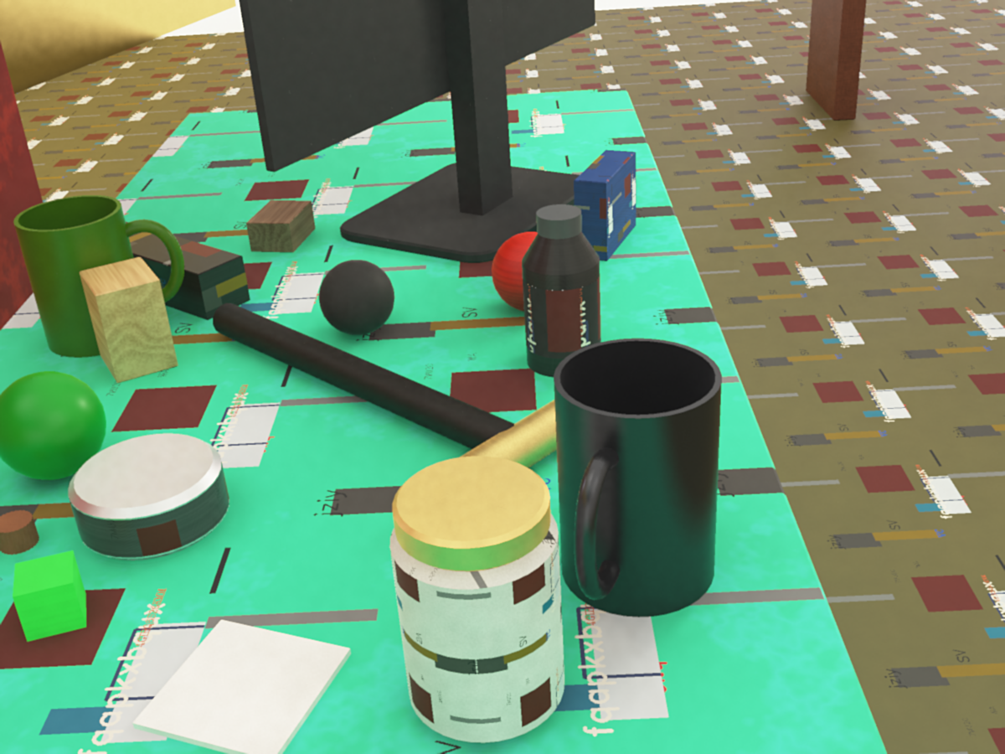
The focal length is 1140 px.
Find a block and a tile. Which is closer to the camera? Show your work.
Block: pixel (129, 318), depth ≈ 79.9 cm
Tile: pixel (244, 690), depth ≈ 52.8 cm
Depths: 52.8 < 79.9
Closer: tile
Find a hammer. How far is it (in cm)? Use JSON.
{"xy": [395, 390], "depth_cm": 73.5}
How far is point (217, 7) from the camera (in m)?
5.486
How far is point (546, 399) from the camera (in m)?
0.759
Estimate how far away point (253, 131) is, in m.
1.372
